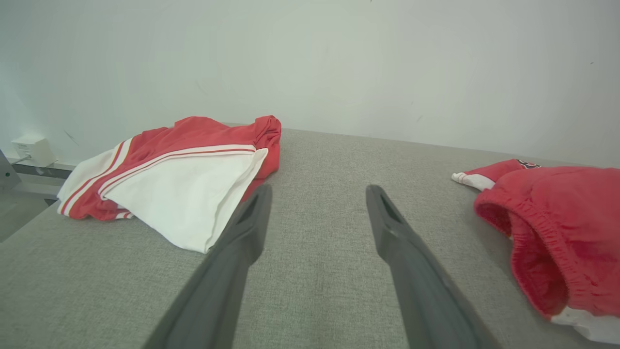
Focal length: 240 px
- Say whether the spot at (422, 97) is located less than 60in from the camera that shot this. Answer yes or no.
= Yes
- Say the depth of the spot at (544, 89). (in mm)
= 570
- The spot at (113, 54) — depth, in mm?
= 581
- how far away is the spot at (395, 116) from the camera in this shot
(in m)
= 0.624
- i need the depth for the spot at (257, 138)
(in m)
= 0.323
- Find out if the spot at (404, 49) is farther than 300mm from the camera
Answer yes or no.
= Yes
